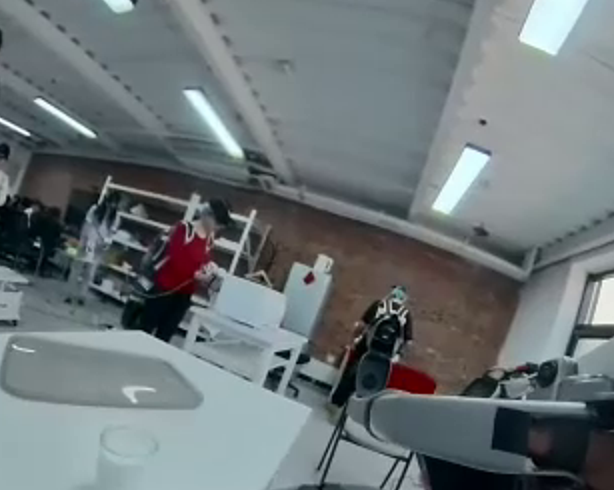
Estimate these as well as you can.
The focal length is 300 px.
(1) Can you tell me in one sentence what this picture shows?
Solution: A tilted view of a large room with a brick wall, where a person in a red top and another with a backpack stand beyond a white table holding a tray and a clear cup.
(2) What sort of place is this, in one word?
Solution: Workshop
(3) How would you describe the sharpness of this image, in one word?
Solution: Blurry
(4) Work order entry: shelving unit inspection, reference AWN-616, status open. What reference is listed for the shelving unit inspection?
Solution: The reference listed is AWN-616.
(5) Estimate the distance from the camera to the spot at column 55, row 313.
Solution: Roughly 2.89 metres.
